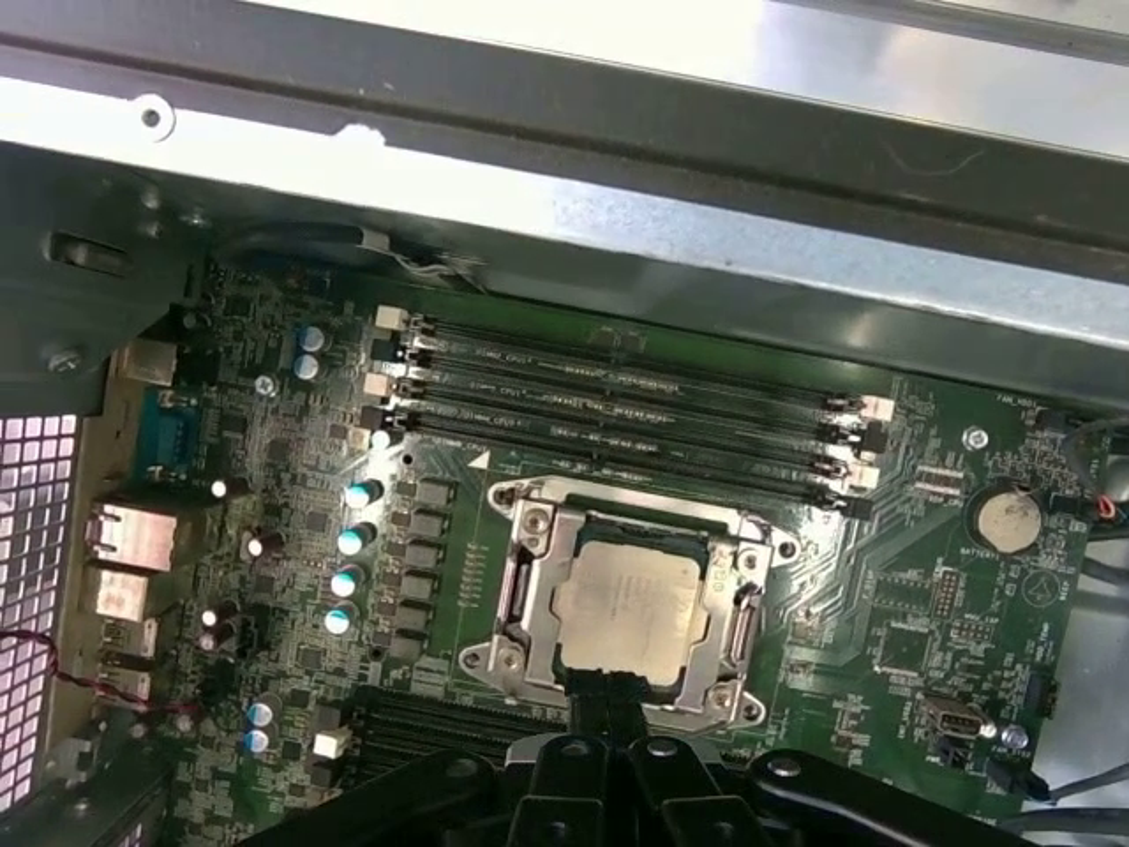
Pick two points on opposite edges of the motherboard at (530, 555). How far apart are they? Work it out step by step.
Actual size ≈ 29.1 cm
Endpoints: (170, 555), (1082, 555)
Apparent size = 1082 - 170 = 912 px
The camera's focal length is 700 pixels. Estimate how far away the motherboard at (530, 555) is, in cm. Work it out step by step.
Depth = focal length · actual size / apparent size = 700 · 29.1 / 912 = 22.3 cm
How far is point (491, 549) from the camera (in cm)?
23.2
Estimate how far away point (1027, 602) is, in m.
0.23
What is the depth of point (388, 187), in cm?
7.6
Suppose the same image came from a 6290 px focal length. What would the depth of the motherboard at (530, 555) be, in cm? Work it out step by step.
Depth = focal length · actual size / apparent size = 6290 · 29.1 / 912 = 200.7 cm
